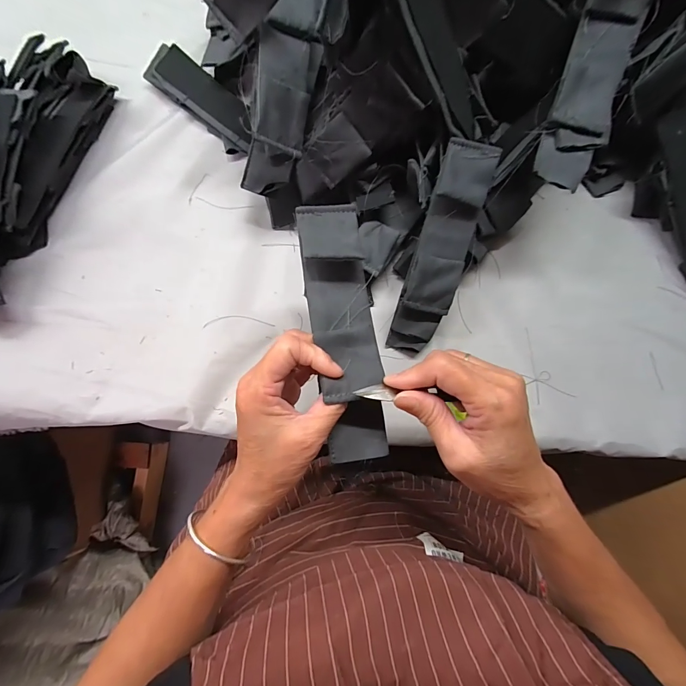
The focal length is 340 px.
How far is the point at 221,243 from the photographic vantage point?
39.1cm

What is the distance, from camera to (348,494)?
0.37m

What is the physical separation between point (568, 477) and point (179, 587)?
538 mm

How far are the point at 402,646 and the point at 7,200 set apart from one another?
50.9cm

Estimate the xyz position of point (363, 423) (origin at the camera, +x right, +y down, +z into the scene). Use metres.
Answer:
(0.016, 0.061, 0.261)

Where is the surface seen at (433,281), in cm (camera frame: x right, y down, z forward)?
(8.5, -5.8, 32.3)

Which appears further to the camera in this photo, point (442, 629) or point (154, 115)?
point (154, 115)

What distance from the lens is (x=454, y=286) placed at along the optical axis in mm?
324

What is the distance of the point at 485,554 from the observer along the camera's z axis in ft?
1.15

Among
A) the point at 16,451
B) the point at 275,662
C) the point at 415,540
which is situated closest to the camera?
the point at 275,662

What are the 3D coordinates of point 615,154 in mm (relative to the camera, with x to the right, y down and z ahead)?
(291, -201, 364)

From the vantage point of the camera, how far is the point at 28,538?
0.63m

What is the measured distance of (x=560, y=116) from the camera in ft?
0.95

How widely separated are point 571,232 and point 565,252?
2.3cm

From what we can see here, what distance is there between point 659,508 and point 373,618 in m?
0.39

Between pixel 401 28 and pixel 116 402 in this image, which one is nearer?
pixel 401 28

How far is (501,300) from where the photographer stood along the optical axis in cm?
37.1

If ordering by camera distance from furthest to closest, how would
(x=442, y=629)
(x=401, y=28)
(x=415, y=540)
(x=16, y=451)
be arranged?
(x=16, y=451) > (x=415, y=540) > (x=401, y=28) > (x=442, y=629)

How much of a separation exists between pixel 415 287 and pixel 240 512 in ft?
0.77

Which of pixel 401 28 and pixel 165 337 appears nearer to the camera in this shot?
pixel 401 28

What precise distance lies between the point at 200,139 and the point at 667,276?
54.3cm

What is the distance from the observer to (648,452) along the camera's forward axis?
1.093 ft

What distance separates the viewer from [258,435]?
22.1 cm
